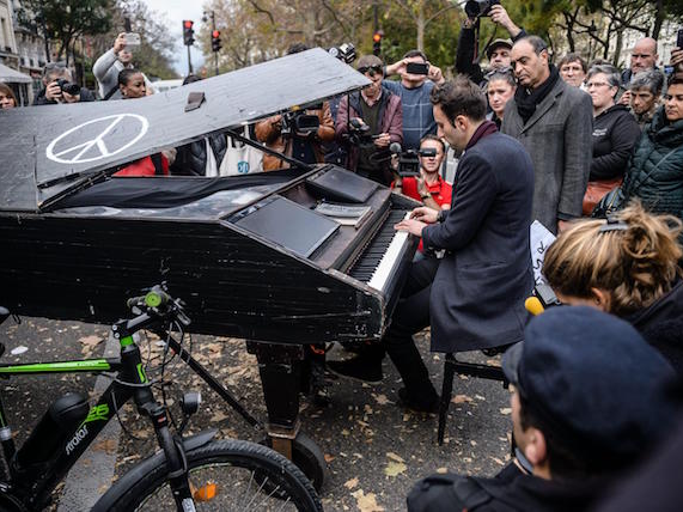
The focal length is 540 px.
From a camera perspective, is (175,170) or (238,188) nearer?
(238,188)

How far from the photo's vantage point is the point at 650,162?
12.8ft

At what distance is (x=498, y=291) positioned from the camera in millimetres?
3000

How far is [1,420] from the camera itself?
2451 millimetres

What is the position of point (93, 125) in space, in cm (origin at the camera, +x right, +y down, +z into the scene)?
(-147, -78, 315)

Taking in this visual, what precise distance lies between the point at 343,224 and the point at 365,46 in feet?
99.7

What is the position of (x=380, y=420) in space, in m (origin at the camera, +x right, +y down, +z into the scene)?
(0.26, 1.09, 3.59)

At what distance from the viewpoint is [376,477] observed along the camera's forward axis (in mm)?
3056

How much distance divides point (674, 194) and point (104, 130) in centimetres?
376

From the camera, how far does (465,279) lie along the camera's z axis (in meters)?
3.02

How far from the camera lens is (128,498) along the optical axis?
186 cm

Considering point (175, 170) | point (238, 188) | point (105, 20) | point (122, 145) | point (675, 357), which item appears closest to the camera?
point (675, 357)

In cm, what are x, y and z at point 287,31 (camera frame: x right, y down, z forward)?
(-336, -1395, 3335)

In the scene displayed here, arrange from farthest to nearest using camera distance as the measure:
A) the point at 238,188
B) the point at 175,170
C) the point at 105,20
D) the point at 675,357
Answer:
the point at 105,20 > the point at 175,170 > the point at 238,188 > the point at 675,357

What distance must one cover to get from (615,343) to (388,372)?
3.31 metres

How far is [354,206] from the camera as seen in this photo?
12.3 feet

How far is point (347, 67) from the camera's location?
331 cm

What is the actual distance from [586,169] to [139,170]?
3.73 metres

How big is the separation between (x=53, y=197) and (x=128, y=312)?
2.19 feet

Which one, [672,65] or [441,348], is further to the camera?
[672,65]

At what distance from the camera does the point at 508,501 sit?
3.83 feet

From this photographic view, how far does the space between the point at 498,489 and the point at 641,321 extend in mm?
767

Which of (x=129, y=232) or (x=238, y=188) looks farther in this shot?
(x=238, y=188)
